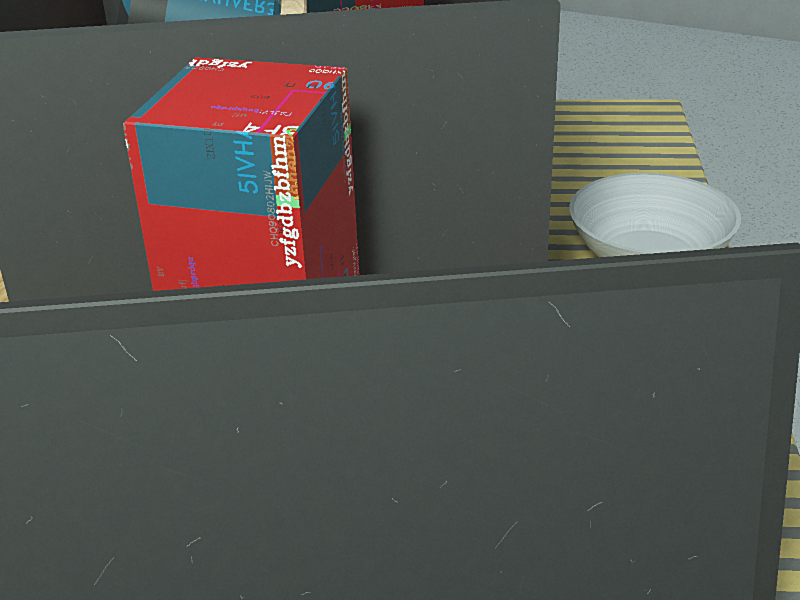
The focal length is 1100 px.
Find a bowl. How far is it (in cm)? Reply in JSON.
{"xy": [652, 215], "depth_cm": 78.8}
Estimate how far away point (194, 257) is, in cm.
48.9
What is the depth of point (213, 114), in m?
0.463
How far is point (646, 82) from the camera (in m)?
3.311
